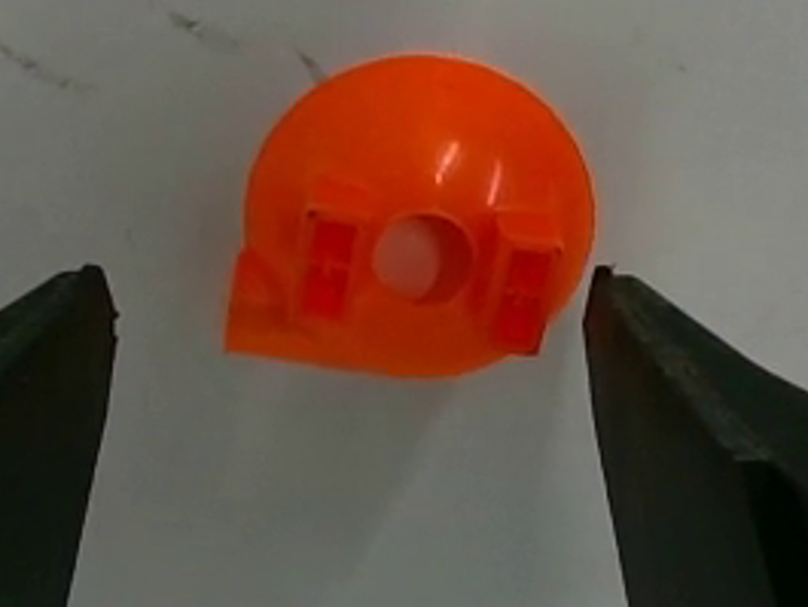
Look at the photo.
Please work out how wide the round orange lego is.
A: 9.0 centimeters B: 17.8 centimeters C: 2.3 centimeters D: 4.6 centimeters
D
